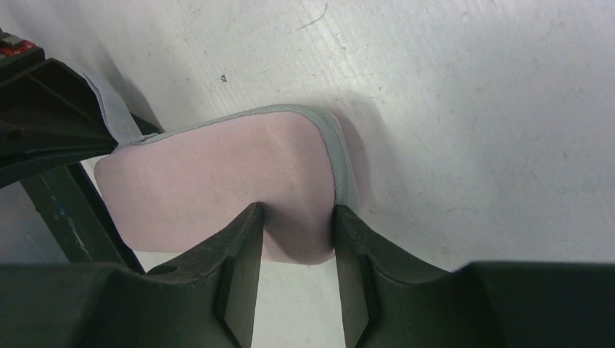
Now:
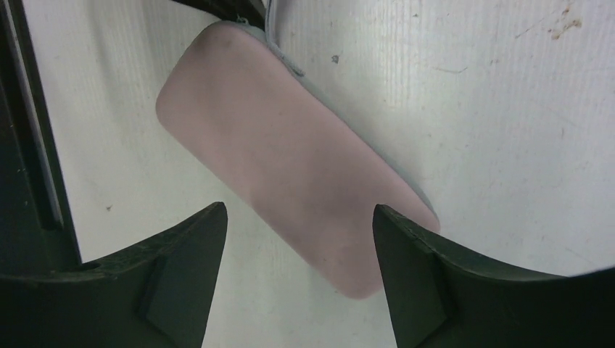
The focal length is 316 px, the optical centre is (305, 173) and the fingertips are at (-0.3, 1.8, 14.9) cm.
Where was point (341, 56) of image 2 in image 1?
[226, 73]
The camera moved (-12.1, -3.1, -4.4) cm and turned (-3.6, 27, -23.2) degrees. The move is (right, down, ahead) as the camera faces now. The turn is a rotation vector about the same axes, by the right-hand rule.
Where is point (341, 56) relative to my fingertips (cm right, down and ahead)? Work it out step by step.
Same point in image 1: (226, 73)
Lens distortion: small
With the camera's turn undone = (226, 73) rotated by (3.6, -27, 23.2) degrees = (101, -41)
Parallax in x = 101 - 341 = -240 px
Pixels from centre = 101 - 305 = -204 px
Depth = (focal length * move right - pixels from centre * move ahead) / parallax = (316 * (-12.1) - (-204) * (-4.4)) / (-240) = (-3823.6 - 897.6) / (-240) = -4721.2 / (-240) = 19.7 cm
Right of the camera = (x - centre x) * depth / focal length = (341 - 305) * 19.7 / 316 = 2.2 cm
Down from the camera = (y - centre y) * depth / focal length = (56 - 173) * 19.7 / 316 = -7.3 cm
Offset = (right, down, depth) - fingertips = (2.2, -7.3, 19.7) - (-0.3, 1.8, 14.9) = (2.5, -9.1, 4.8) cm
Would the fingertips close on that exact spot? no
